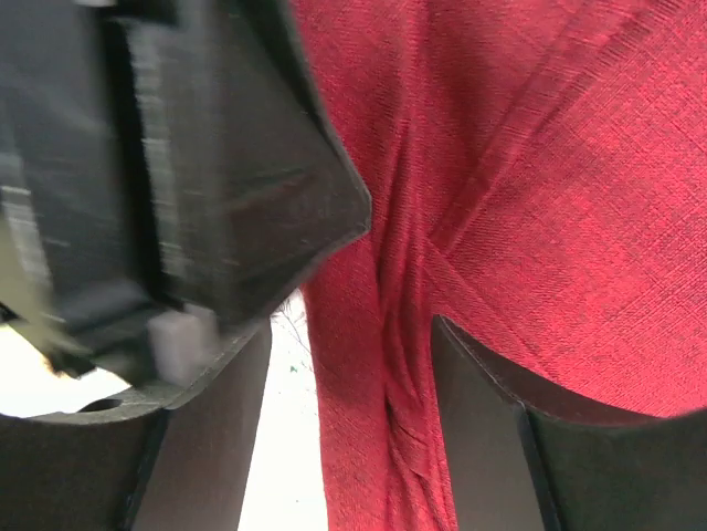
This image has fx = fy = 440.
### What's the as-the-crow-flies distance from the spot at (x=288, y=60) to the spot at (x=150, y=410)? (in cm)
6.6cm

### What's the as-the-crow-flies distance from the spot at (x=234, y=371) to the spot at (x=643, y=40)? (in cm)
14.6cm

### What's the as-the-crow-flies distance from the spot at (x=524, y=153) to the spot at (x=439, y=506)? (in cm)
15.5cm

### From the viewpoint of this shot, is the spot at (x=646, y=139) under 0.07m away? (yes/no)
No

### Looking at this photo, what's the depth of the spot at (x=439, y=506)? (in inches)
7.7in

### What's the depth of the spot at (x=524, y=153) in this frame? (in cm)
14.0cm

